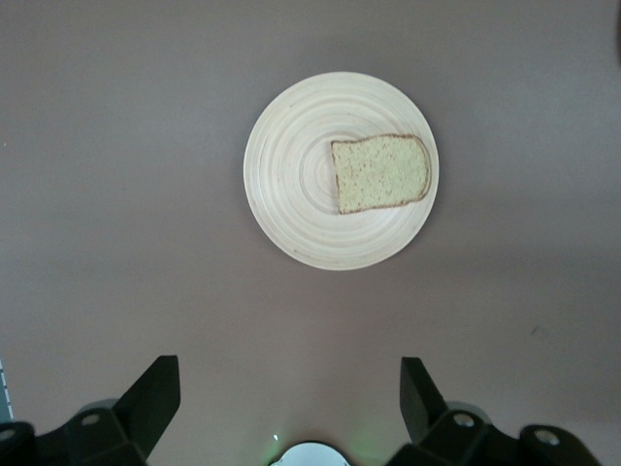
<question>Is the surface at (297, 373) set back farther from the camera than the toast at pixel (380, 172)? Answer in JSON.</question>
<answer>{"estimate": true}</answer>
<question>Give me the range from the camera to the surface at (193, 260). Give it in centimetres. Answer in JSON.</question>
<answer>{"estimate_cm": 68.3}</answer>
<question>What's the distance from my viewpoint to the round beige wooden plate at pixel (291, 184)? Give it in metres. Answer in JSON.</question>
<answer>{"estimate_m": 0.623}</answer>
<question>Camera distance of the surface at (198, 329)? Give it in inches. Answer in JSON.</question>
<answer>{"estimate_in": 28.0}</answer>
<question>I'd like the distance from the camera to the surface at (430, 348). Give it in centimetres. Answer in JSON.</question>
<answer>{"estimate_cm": 67.0}</answer>
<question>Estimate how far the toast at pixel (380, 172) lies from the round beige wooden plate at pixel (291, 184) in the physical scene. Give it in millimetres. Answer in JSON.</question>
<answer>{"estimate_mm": 147}</answer>
